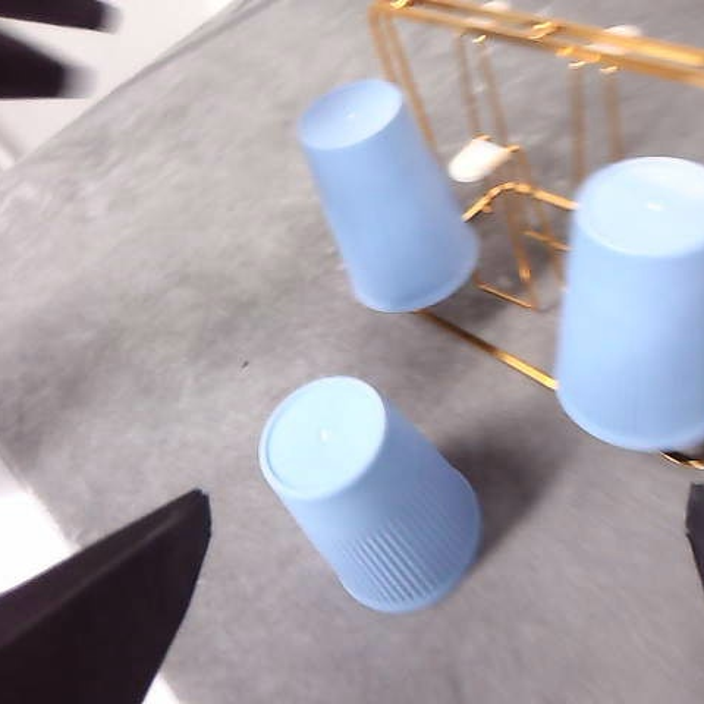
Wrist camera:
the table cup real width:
6.7 centimeters.
